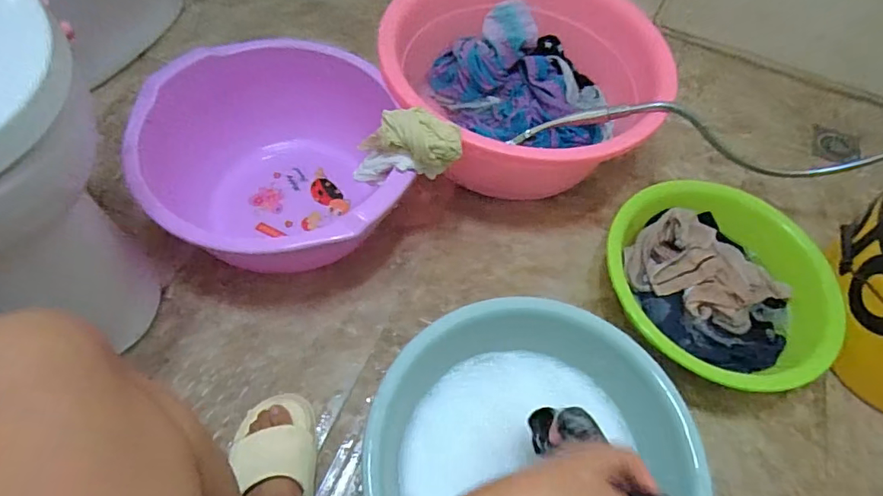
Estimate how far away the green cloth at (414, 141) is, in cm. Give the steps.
Opposite edges: (360, 148), (461, 141)
True size ≈ 13.9 cm
Size in pixels = sqrt((461 - 360)^2 + (148 - 141)^2) = 101 px
Focal length ≈ 510 px
Distance from the camera = focal length * true size / size in pixels = 510 * 13.9 / 101 = 70.2 cm
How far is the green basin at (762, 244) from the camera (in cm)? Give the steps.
Opposite edges: (611, 285), (840, 287)
True size ≈ 34.8 cm
Size in pixels = sqrt((840 - 611)^2 + (287 - 285)^2) = 229 px
Distance from the camera = focal length * true size / size in pixels = 510 * 34.8 / 229 = 77.5 cm
